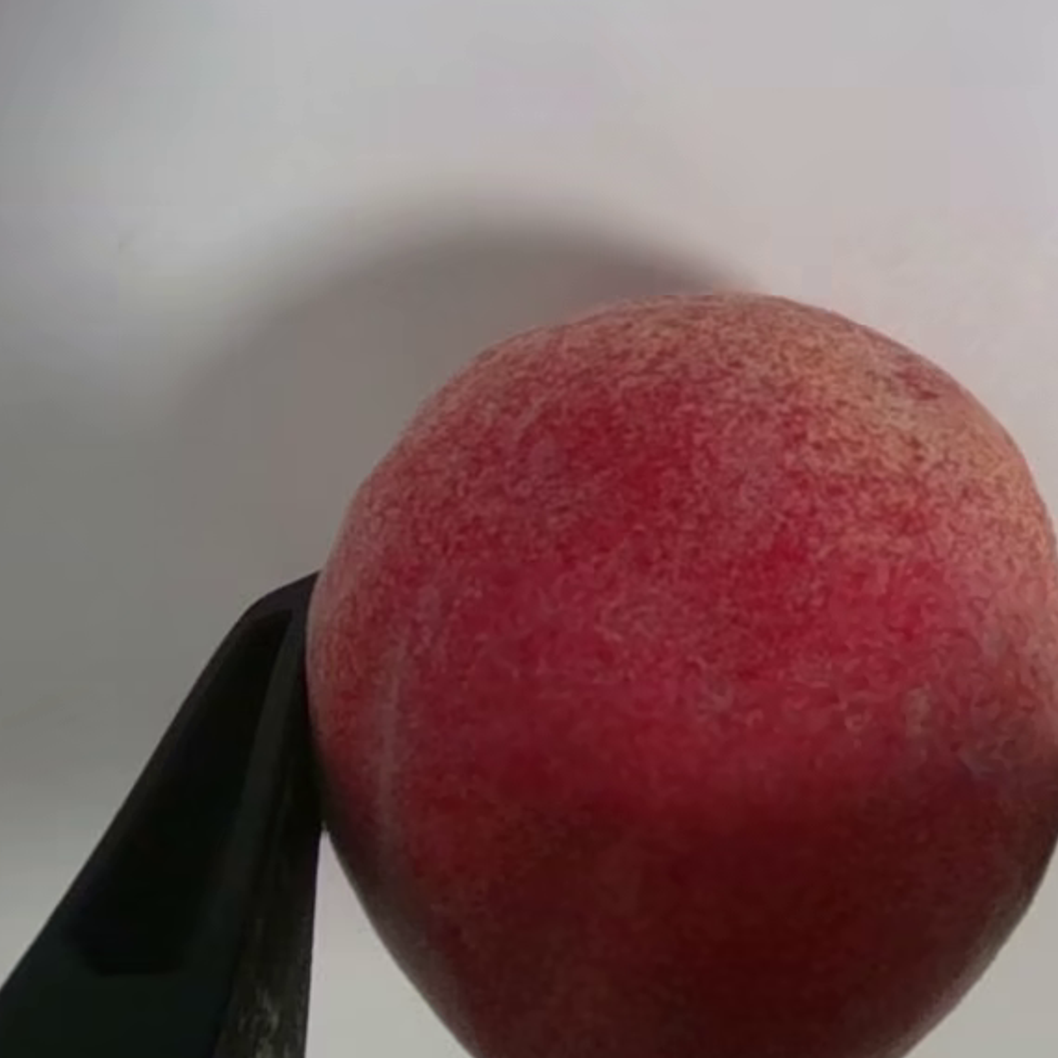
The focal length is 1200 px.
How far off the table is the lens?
14.7 cm
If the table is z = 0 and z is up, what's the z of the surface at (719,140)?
0.0 cm
